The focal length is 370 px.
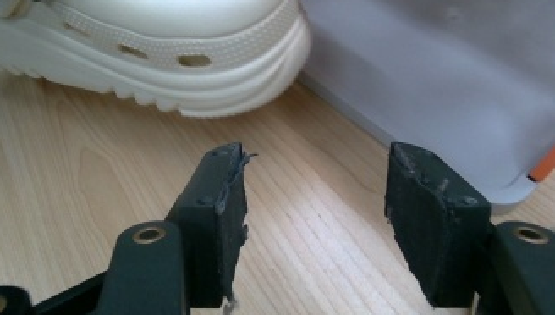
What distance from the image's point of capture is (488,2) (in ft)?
0.963

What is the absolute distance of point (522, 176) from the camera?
0.649ft

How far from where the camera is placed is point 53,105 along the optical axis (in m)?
0.285

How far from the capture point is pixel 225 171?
0.087m

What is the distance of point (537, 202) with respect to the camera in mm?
200

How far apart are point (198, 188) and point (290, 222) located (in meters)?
0.134

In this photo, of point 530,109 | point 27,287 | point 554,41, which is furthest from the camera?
point 554,41

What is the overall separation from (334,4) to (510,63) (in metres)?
0.145

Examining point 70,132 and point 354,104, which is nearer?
point 354,104

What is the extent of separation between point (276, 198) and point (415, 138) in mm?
92

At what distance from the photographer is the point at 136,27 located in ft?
0.569

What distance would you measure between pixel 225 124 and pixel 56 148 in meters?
0.119

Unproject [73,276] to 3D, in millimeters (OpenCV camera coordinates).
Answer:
(-112, 65, 204)

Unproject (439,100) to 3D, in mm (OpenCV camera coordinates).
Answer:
(106, -37, 238)

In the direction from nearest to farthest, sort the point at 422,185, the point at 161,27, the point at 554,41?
the point at 422,185, the point at 161,27, the point at 554,41

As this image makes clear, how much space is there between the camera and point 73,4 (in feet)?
0.589

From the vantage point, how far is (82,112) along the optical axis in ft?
0.910

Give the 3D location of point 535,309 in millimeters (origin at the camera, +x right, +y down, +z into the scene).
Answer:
(37, 22, 51)

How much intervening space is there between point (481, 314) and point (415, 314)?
0.384 feet

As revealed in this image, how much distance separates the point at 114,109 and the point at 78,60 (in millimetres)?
74

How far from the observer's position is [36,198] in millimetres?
237

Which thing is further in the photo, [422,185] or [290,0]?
[290,0]

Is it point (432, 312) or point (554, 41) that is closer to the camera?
point (432, 312)
